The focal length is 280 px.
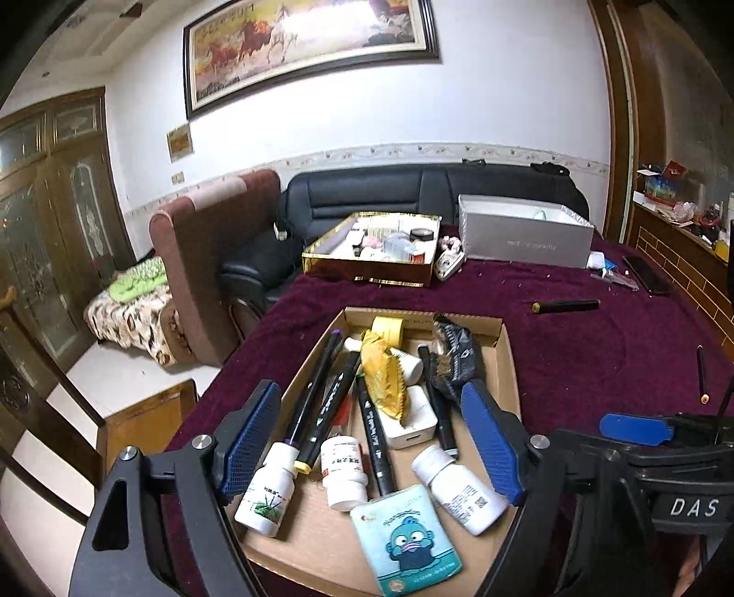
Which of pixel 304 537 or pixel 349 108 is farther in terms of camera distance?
pixel 349 108

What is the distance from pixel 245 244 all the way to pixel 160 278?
771 mm

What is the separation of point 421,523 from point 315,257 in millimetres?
422

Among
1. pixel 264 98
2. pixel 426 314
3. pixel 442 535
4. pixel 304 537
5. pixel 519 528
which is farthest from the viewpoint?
pixel 264 98

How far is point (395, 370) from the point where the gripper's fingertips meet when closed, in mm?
84

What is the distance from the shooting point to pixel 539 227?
1.485ft

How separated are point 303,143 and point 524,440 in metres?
1.945

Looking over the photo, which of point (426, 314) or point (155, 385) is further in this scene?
point (155, 385)

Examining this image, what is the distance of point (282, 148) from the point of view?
1612mm

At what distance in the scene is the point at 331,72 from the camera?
128.7 centimetres

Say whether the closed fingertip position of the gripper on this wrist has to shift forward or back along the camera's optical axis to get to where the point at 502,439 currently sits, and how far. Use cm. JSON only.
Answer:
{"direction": "back", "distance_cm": 5.7}

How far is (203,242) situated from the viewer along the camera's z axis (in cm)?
113.9

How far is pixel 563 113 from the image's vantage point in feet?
3.598

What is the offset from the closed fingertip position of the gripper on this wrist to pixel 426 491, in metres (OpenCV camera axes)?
(0.040, 0.089, 0.032)

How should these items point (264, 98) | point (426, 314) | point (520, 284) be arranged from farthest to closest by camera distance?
point (264, 98), point (520, 284), point (426, 314)

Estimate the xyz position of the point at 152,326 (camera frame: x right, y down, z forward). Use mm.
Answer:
(-1233, 85, 1262)

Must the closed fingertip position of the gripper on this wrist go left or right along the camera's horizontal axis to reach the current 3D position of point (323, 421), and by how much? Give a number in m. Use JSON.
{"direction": "left", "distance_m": 0.038}

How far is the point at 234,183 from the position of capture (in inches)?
51.54

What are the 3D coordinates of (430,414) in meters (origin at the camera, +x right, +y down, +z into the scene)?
(0.052, 0.088, 0.224)

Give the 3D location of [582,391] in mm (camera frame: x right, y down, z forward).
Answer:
(242, 91, 241)

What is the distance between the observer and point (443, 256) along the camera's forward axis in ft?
1.658

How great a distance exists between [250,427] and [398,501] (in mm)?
130

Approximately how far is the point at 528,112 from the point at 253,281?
183.8 cm

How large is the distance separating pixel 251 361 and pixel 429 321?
0.225 metres

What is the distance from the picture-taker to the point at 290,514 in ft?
0.576

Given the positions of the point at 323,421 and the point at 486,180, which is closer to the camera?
the point at 323,421

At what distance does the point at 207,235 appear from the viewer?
3.791 ft
